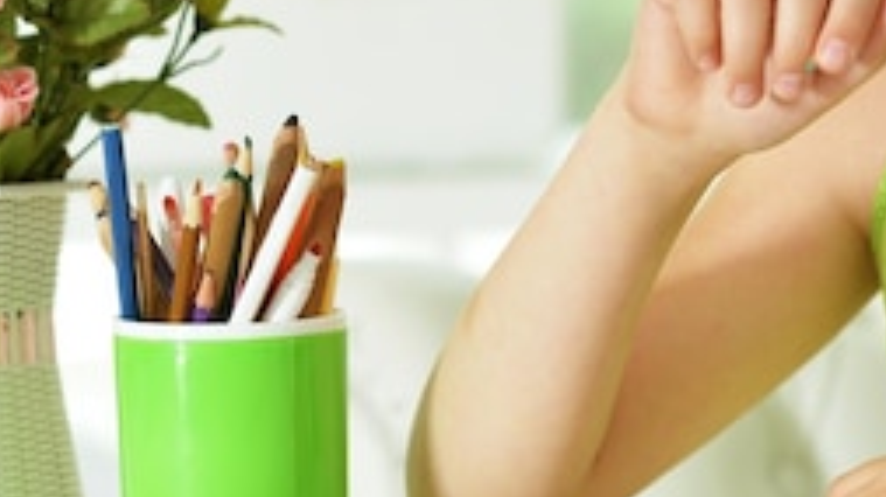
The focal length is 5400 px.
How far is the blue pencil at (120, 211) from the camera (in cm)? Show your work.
Edges: (109, 127), (130, 322)
Physical size across the line of sight: about 7.1 cm
Apparent size = sqrt((130 - 109)^2 + (322 - 127)^2) = 196 px
Distance from the camera = focal length * physical size / apparent size = 5400 * 7.1 / 196 = 195.6 cm
